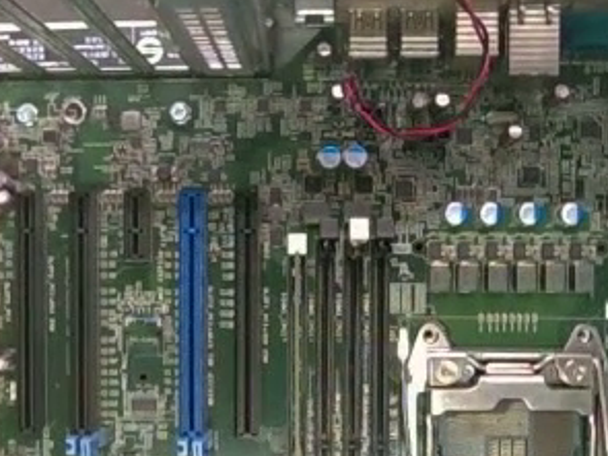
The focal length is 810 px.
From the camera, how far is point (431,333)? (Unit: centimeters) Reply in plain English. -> In camera coordinates, point (431,333) has a depth of 30.2cm.
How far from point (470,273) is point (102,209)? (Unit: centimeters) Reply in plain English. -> The distance from point (102,209) to point (470,273) is 13.9cm.
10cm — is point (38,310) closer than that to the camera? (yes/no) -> no
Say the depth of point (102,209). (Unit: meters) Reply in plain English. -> Point (102,209) is at a depth of 0.304m.
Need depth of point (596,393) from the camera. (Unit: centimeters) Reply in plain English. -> In camera coordinates, point (596,393) has a depth of 29.9cm.
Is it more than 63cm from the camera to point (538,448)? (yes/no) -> no
